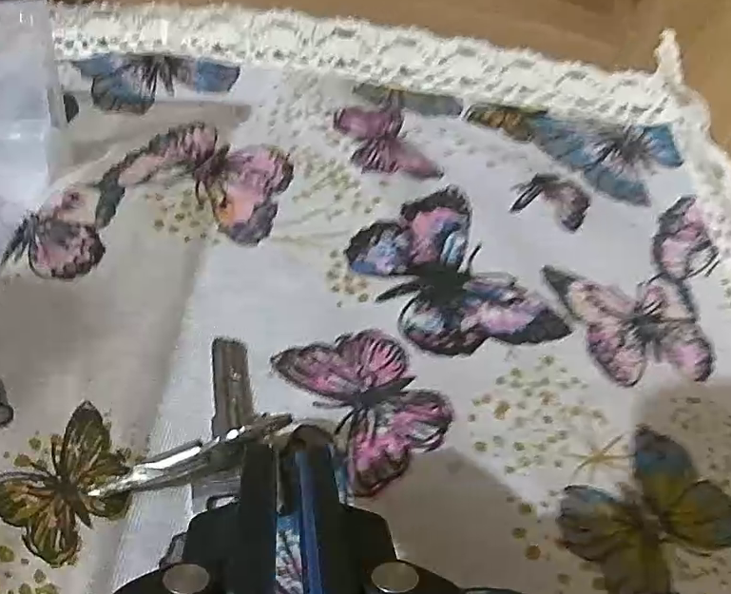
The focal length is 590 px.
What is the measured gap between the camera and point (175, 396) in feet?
0.537

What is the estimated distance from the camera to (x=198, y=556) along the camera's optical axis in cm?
8.2

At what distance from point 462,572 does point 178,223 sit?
0.154m

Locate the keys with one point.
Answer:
(232,442)

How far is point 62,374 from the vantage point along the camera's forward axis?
160mm

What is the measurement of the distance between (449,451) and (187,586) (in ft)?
0.344

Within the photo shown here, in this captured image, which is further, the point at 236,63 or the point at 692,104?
the point at 236,63

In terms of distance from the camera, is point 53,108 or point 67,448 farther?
point 53,108

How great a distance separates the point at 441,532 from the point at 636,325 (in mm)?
117

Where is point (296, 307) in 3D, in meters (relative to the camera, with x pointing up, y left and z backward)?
(-0.003, 0.023, -0.192)

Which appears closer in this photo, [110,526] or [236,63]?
[110,526]

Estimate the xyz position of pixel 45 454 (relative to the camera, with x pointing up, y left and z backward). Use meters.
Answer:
(-0.044, 0.089, -0.142)

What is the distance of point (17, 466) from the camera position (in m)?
0.138

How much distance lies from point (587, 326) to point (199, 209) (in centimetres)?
15.2

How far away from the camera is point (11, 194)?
0.674 ft

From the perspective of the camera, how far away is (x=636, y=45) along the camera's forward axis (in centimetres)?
32.9

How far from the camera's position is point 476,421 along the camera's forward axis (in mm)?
173

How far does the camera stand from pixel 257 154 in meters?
0.240
